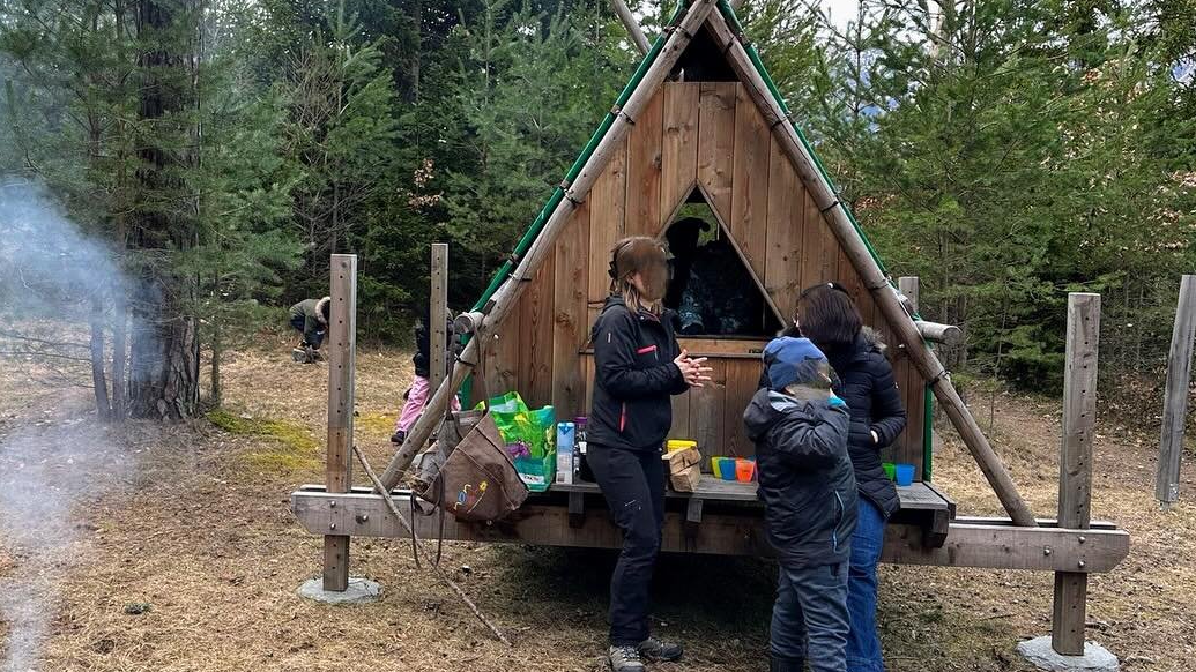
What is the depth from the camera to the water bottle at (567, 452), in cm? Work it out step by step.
Edge pixels: (566, 421), (565, 484)
Actual size across the view ≈ 30.7 cm
Apparent size = sqrt((566 - 565)^2 + (484 - 421)^2) = 63 px
Focal length ≈ 990 px
Distance = focal length * actual size / apparent size = 990 * 30.7 / 63 = 482.4 cm
